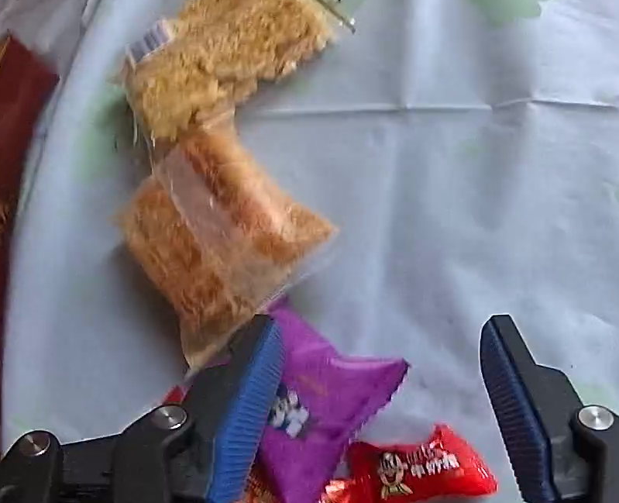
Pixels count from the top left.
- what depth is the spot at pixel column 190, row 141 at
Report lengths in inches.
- approximately 7in
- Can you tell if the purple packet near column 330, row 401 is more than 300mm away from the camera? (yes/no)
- no
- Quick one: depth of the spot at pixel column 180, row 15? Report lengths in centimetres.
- approximately 22cm
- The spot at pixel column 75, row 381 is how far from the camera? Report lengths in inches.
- approximately 8in
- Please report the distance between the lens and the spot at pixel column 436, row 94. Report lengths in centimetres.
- approximately 17cm
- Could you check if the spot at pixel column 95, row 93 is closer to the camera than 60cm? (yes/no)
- yes
